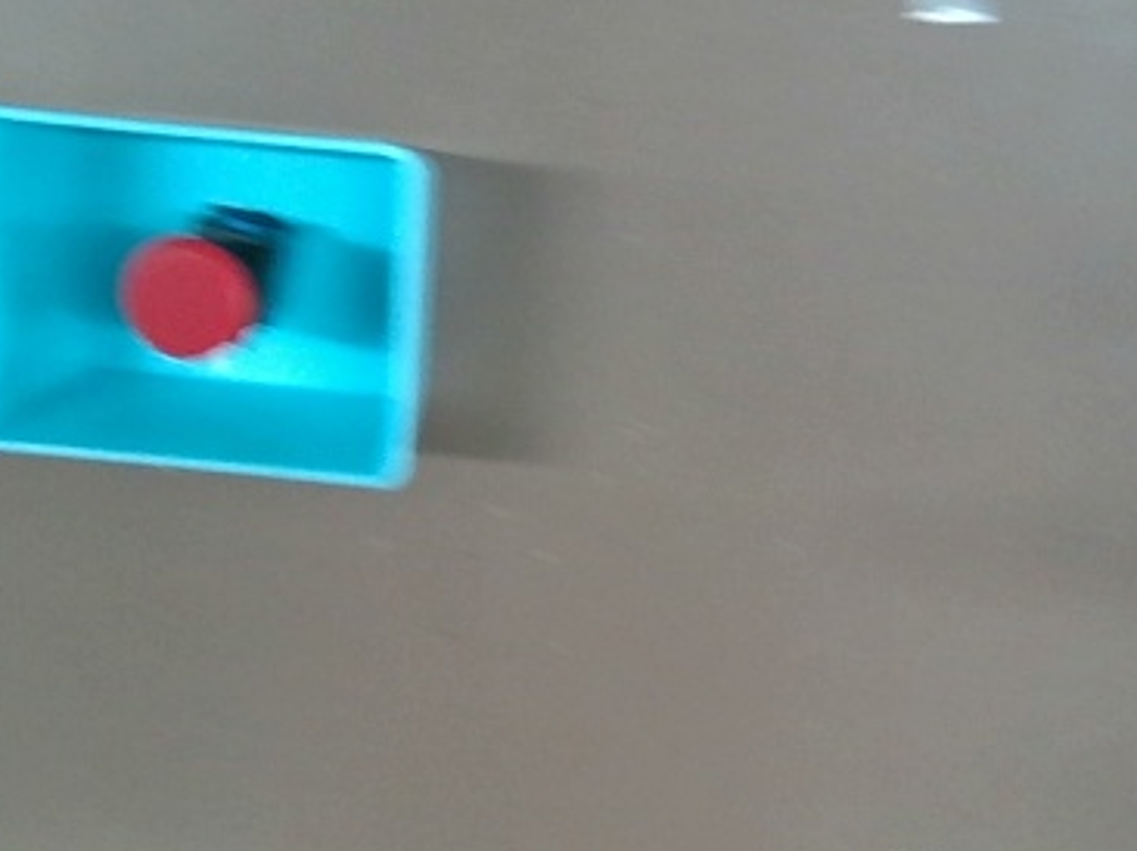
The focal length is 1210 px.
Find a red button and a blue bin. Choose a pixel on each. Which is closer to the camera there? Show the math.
Red button: pixel (187, 296), depth ≈ 36.0 cm
Blue bin: pixel (51, 197), depth ≈ 41.5 cm
Comparison: 36.0 < 41.5
Closer to the camera: red button
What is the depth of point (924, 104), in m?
0.41
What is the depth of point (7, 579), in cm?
48.0
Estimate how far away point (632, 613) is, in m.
0.48
